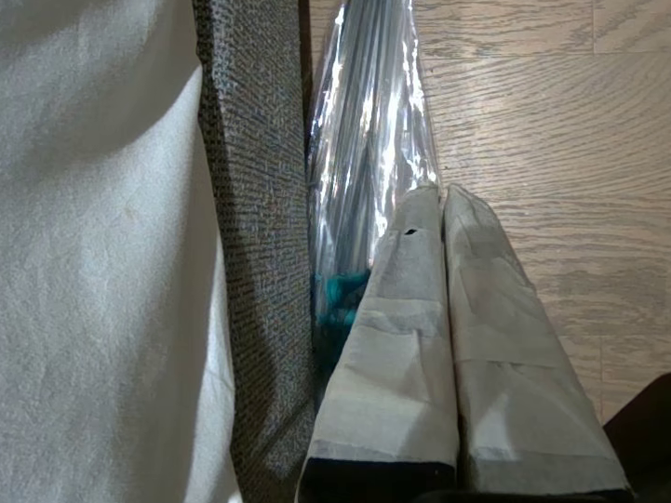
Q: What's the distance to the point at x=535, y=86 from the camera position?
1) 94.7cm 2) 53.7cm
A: 2
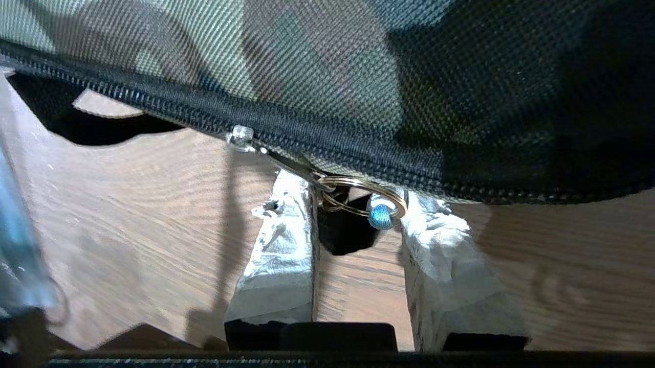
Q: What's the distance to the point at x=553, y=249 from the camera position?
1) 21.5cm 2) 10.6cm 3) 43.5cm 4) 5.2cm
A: 1
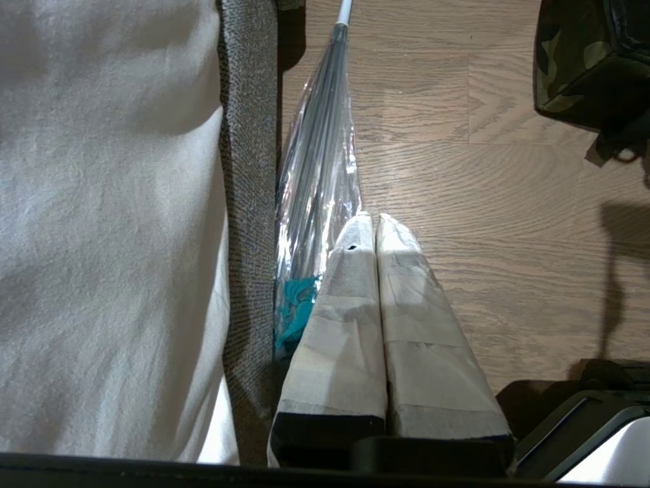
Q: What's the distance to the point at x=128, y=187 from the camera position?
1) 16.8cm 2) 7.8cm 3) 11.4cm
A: 1
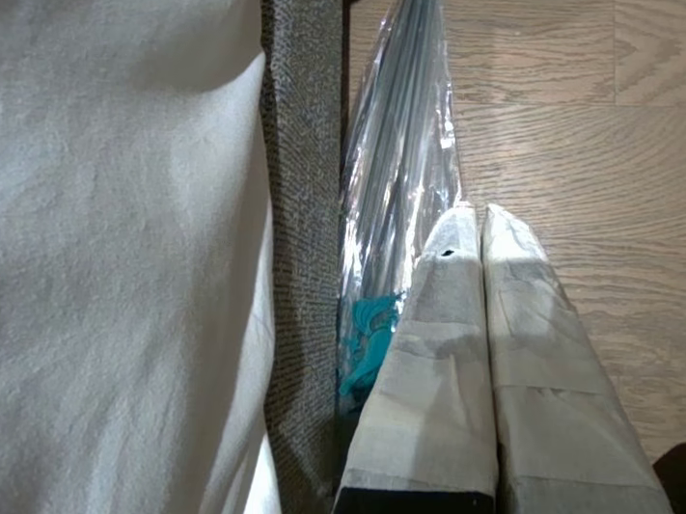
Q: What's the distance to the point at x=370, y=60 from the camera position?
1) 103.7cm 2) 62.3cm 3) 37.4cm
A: 2
